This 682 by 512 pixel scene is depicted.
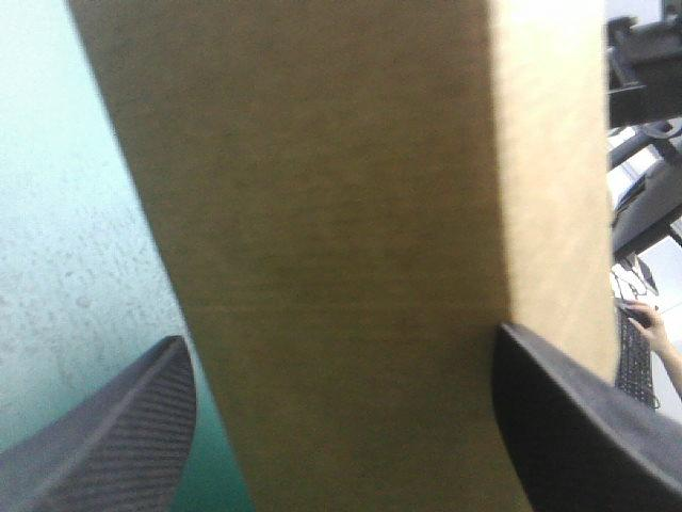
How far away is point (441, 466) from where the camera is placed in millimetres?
140

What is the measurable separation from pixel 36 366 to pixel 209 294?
0.851ft

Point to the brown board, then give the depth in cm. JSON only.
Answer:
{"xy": [341, 212], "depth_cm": 11.9}

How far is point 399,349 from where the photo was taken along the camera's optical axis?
0.129 m

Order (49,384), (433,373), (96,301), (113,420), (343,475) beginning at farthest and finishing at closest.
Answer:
1. (96,301)
2. (49,384)
3. (343,475)
4. (433,373)
5. (113,420)

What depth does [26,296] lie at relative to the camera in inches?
14.19

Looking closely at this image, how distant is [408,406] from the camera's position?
0.446 ft

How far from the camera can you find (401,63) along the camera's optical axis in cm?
10.3

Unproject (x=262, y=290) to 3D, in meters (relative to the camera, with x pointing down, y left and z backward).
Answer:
(0.016, 0.019, -0.135)

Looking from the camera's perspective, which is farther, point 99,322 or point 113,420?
point 99,322

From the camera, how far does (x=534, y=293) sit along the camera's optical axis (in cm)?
12.8

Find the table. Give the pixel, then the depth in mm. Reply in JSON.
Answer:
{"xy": [63, 212], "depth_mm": 417}

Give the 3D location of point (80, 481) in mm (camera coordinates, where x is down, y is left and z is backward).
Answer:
(34, 34, -71)

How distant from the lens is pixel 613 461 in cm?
7.1

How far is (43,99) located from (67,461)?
19.08 inches

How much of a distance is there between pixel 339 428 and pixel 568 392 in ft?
0.252

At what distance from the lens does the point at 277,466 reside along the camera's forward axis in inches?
6.44

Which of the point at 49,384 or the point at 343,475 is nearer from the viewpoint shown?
the point at 343,475
